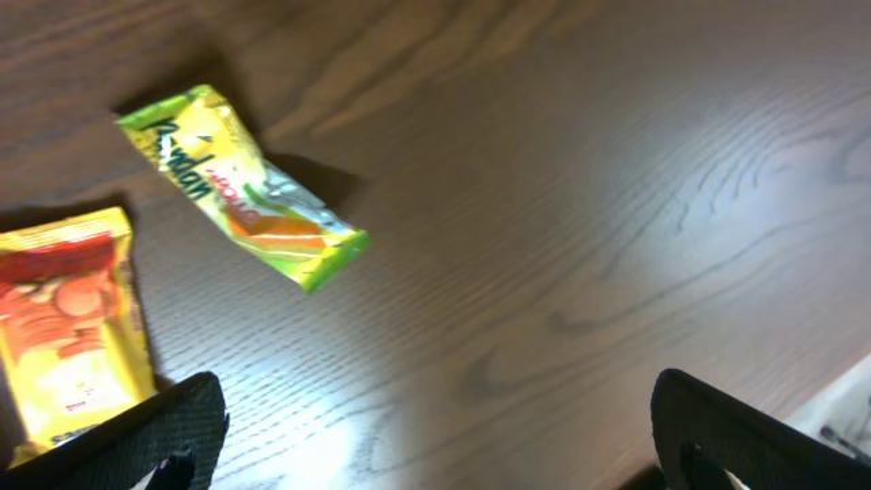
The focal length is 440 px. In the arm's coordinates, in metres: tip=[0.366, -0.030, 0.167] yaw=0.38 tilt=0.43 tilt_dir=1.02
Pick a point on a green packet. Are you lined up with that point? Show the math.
Green packet: at (245, 204)
Spot straight below the gripper: (334, 261)
Error right in the image ≈ -0.043 m
Error up in the image ≈ 0.031 m
Image right, in the arm's axes = (cos(yaw), sin(yaw)) = (cos(0.38), sin(0.38)) = (0.929, 0.371)
Image up, in the arm's axes = (-sin(yaw), cos(yaw)) = (-0.371, 0.929)
Move = error right × image right + error up × image up = -0.043 × (0.929, 0.371) + 0.031 × (-0.371, 0.929) = (-0.051, 0.013) m
New position = tip + move = (0.366, -0.030) + (-0.051, 0.013) = (0.315, -0.017) m
Distance to move = √((-0.051)² + 0.013²) = 0.053 m
Lined up (within 0.02 m)? 0.053 ≥ 0.02, so no
